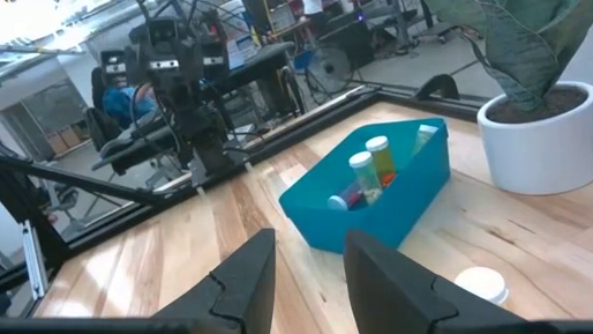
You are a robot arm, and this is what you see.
[request] Which vertical adjustment, up or down in the camera picture, aims the jaws straight at the green plant?
[reply] Up.
[request] Left or right of the claw is the bottle seen at (361, 169)?
[reply] Right.
[request] how far ahead of the gripper tips is the white cap seen at (479, 280) along its axis
[reply] 93 millimeters.
